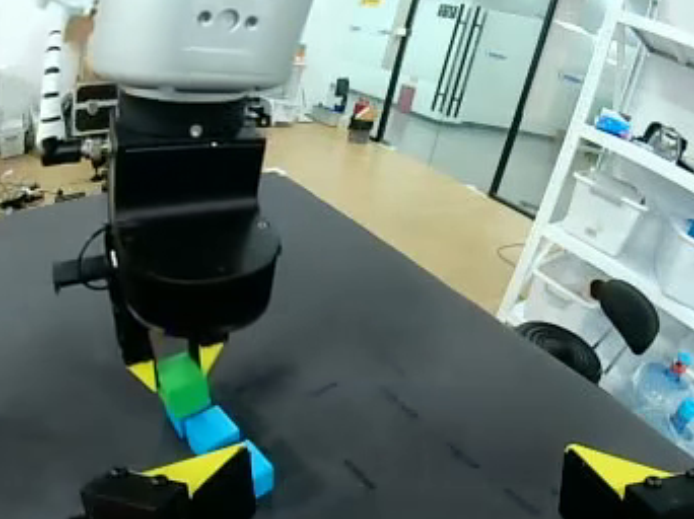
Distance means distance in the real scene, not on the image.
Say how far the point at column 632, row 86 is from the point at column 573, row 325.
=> 1091 millimetres
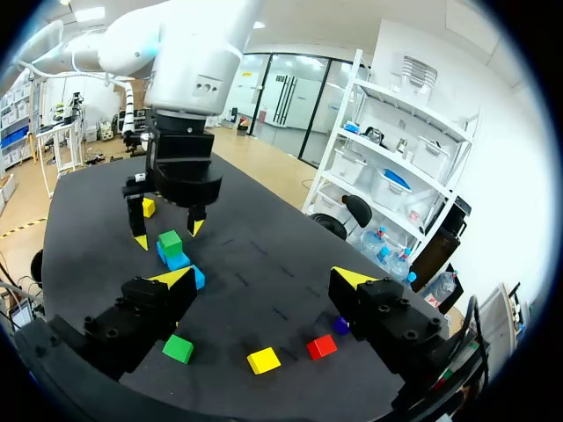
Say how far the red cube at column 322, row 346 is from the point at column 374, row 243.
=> 1168 millimetres
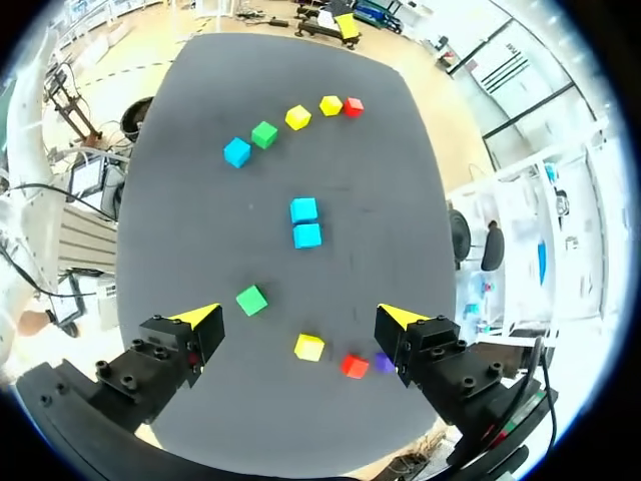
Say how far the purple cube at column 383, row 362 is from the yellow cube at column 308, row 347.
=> 153 millimetres
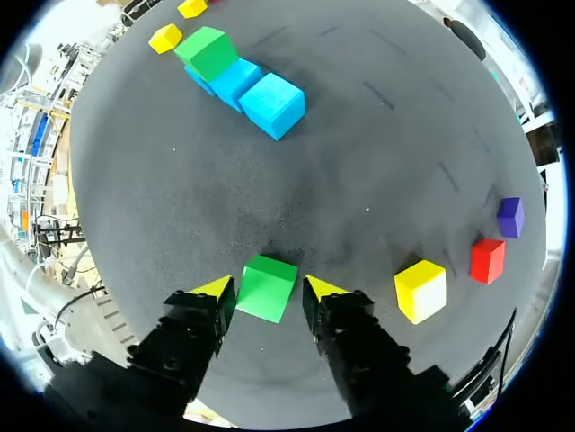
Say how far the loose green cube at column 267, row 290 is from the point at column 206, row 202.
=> 80 millimetres
